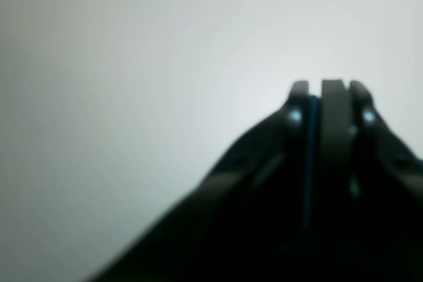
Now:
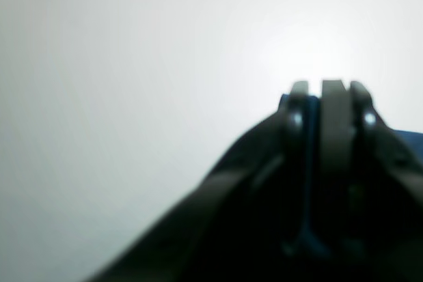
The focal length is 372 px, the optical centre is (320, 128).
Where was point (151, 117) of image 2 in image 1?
[114, 210]
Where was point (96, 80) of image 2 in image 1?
[61, 179]
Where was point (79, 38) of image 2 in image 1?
[45, 140]
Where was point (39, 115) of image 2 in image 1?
[7, 219]
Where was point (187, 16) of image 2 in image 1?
[146, 107]
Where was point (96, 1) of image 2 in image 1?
[60, 103]
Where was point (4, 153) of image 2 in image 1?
out of view
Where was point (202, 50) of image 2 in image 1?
[161, 139]
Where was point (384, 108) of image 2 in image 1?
hidden
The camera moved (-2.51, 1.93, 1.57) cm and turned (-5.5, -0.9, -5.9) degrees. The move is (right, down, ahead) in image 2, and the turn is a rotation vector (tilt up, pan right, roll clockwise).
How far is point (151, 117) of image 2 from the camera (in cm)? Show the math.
Match in image 1: (114, 210)
Lens distortion: small
Corrected for the turn = (114, 210) rotated by (5.5, 0.9, 5.9) degrees = (119, 152)
Disparity in y = 152 − 117 = 35 px
Pixels from centre = 152 − 128 = 24 px
Depth = (focal length × move down − pixels from centre × move ahead) ÷ disparity = (372 × 1.93 − 24 × 1.57) ÷ 35 = (717.96 − 37.68) ÷ 35 = 680.28 ÷ 35 = 19.4 cm
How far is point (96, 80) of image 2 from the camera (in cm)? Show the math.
Match in image 1: (61, 179)
Lens distortion: small
Corrected for the turn = (61, 179) rotated by (5.5, 0.9, 5.9) degrees = (69, 117)
Disparity in y = 117 − 80 = 37 px
Pixels from centre = 117 − 128 = -11 px
Depth = (focal length × move down − pixels from centre × move ahead) ÷ disparity = (372 × 1.93 − (-11) × 1.57) ÷ 37 = (717.96 − (-17.27)) ÷ 37 = 735.23 ÷ 37 = 19.9 cm
